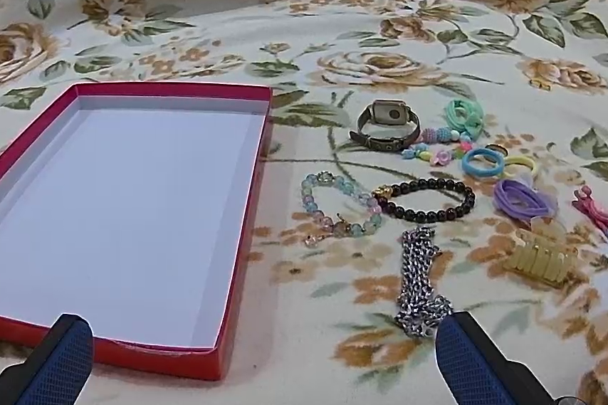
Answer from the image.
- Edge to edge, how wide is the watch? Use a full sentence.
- The breadth of the watch is about 0.060 meters.
